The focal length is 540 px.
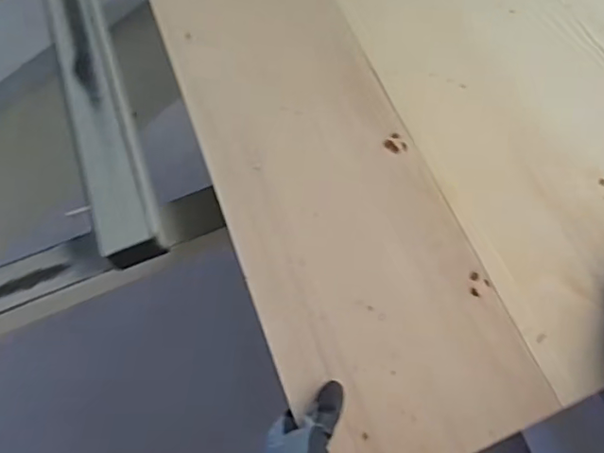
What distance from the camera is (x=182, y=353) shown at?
173.9 centimetres

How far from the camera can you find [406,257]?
0.514m

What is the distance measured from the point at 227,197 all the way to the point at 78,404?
4.080ft

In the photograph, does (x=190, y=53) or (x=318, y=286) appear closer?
(x=318, y=286)

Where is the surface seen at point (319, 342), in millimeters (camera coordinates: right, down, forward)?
(19, 103, 493)

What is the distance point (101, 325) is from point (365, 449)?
4.346ft

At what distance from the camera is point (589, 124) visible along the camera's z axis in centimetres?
53.4

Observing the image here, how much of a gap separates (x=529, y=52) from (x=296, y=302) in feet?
1.238

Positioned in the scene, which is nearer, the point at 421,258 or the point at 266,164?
the point at 421,258

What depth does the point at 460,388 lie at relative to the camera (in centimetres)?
45.7

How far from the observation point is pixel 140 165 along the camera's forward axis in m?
0.634

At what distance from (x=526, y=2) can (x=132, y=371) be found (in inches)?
56.99

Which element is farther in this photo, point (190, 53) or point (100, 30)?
point (100, 30)

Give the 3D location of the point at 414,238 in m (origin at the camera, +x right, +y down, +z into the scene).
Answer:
(0.112, 0.012, 0.520)

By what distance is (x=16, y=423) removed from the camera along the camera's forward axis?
1.479 metres

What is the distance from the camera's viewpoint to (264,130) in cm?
60.5

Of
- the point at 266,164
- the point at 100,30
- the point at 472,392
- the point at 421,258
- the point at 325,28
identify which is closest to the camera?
the point at 472,392

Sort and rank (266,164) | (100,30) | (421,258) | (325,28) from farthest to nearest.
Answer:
(100,30), (325,28), (266,164), (421,258)

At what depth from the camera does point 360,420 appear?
1.510 ft

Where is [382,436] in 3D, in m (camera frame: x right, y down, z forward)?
(0.069, 0.174, 0.452)

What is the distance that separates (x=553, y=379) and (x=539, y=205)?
0.166m

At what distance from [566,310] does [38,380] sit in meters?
1.415

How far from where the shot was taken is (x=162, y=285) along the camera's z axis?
168.8 centimetres
